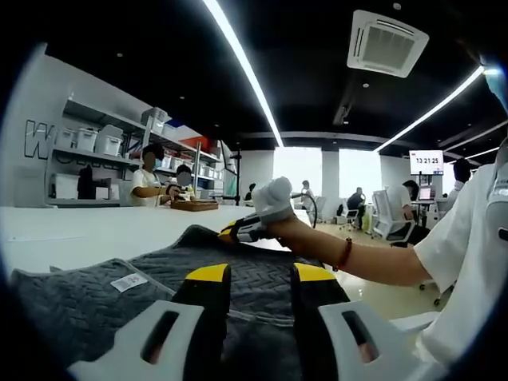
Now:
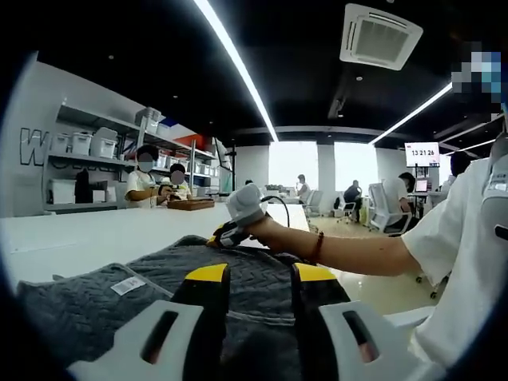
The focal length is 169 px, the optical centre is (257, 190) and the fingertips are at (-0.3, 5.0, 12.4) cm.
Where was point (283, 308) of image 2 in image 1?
[290, 310]
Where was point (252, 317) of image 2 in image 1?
[261, 318]
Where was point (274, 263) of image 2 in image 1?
[281, 265]
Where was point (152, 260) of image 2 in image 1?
[155, 258]
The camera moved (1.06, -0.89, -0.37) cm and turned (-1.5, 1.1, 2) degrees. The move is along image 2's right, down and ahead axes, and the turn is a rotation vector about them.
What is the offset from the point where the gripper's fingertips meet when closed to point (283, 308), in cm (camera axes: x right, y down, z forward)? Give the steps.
In image 1: (290, 310)
Lens distortion: too large to triangulate
Depth by eye ≈ 16.6 cm
Right of the camera ≈ 3.1 cm
Down from the camera ≈ 14.3 cm
From the fingertips = (right, down, depth) - fingertips = (3.1, 14.3, 16.6) - (-0.3, 5.0, 12.4) = (3.4, 9.3, 4.2) cm
Between the fingers? no
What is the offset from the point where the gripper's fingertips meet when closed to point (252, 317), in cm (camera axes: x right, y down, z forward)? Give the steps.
In image 1: (261, 318)
Lens distortion: too large to triangulate
Depth by eye ≈ 14.4 cm
Right of the camera ≈ -0.5 cm
Down from the camera ≈ 13.7 cm
From the fingertips = (right, down, depth) - fingertips = (-0.5, 13.7, 14.4) - (-0.3, 5.0, 12.4) = (-0.2, 8.7, 2.0) cm
Between the fingers? no
